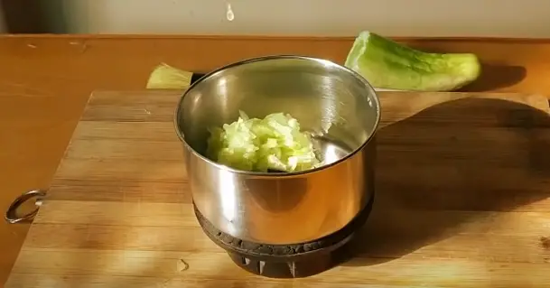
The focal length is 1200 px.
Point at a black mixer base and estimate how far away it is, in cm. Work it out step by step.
Pixel: (287, 255)
Endpoints: (217, 244), (350, 238)
Size in pixels = sqrt((350 - 217)**2 + (244 - 238)**2) = 133 px
Actual size ~ 7.5 cm
Depth = focal length * actual size / size in pixels = 1200 * 7.5 / 133 = 67.7 cm
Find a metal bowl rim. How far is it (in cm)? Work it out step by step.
Pixel: (276, 173)
Endpoints: (175, 125), (379, 108)
Size in pixels = sqrt((379 - 175)**2 + (125 - 108)**2) = 205 px
Actual size ~ 11.6 cm
Depth = focal length * actual size / size in pixels = 1200 * 11.6 / 205 = 67.9 cm
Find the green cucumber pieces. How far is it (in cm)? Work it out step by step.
Pixel: (409, 66)
Endpoints: (348, 55), (478, 75)
Size in pixels = sqrt((478 - 348)**2 + (75 - 55)**2) = 132 px
Actual size ~ 9.3 cm
Depth = focal length * actual size / size in pixels = 1200 * 9.3 / 132 = 84.5 cm
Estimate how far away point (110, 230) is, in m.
0.717
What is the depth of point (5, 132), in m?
0.851
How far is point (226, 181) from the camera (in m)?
0.645
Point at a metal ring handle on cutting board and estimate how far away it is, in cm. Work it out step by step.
Pixel: (17, 204)
Endpoints: (5, 220), (41, 191)
Size in pixels = sqrt((41 - 5)**2 + (220 - 191)**2) = 46 px
Actual size ~ 3.0 cm
Depth = focal length * actual size / size in pixels = 1200 * 3.0 / 46 = 78.3 cm
